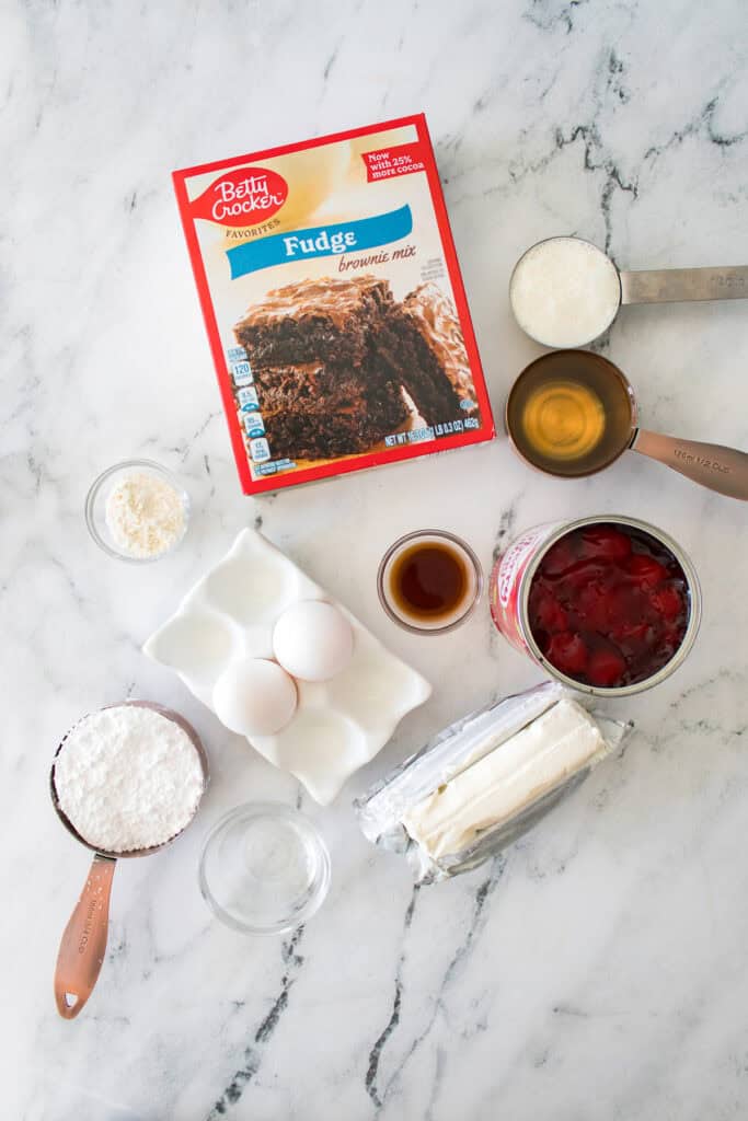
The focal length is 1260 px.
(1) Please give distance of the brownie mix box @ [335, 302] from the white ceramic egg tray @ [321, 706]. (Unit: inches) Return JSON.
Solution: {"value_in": 9}
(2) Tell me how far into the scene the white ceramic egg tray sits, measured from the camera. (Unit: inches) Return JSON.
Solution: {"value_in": 28}
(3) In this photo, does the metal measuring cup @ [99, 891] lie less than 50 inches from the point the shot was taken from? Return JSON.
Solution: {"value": true}
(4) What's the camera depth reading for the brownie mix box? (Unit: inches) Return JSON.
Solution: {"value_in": 28}
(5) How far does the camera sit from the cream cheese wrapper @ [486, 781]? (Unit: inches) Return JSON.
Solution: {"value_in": 26}
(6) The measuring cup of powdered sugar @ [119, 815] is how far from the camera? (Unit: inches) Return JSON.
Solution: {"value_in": 28}
